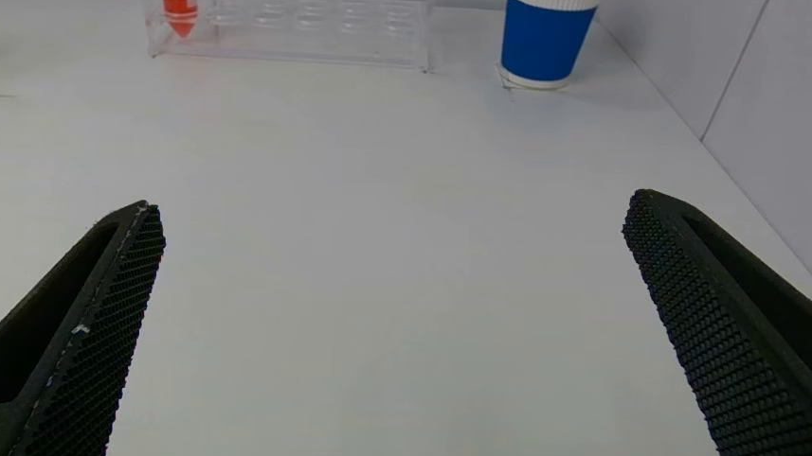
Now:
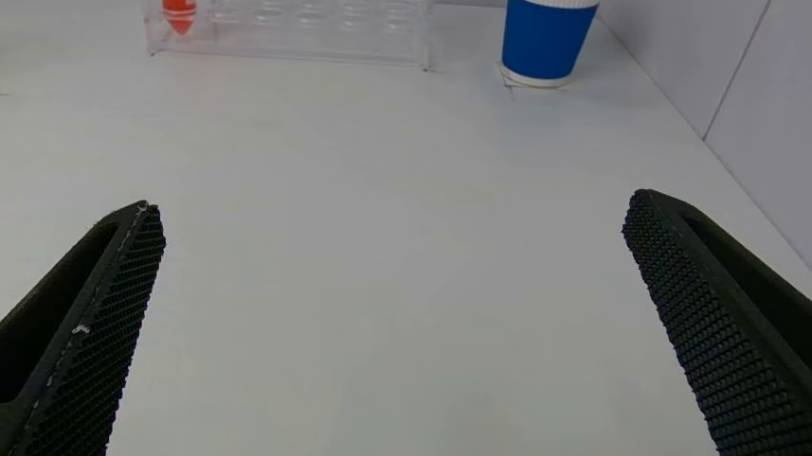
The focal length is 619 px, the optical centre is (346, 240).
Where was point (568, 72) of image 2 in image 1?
[566, 74]
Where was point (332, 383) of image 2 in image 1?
[331, 383]
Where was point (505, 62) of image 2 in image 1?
[504, 64]
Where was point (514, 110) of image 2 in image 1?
[513, 112]
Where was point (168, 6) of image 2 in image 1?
[169, 8]
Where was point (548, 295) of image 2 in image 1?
[546, 296]
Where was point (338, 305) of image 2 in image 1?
[338, 305]
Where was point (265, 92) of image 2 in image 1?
[266, 94]
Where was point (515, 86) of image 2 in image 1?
[514, 88]
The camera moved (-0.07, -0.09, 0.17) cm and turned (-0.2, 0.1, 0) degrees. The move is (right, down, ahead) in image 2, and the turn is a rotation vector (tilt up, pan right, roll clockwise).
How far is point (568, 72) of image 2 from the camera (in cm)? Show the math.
In image 1: (566, 74)
Lens distortion: small
Corrected for the turn = (566, 74) rotated by (0.2, -0.1, 0) degrees = (565, 72)
Disparity in x = 565 - 568 = -3 px, too small to triangulate
Depth ≈ 50.1 cm
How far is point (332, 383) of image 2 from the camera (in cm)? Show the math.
In image 1: (331, 383)
Lens distortion: small
Corrected for the turn = (331, 383) rotated by (0.2, -0.1, 0) degrees = (330, 381)
Disparity in x = 330 - 332 = -2 px, too small to triangulate
Depth ≈ 26.2 cm
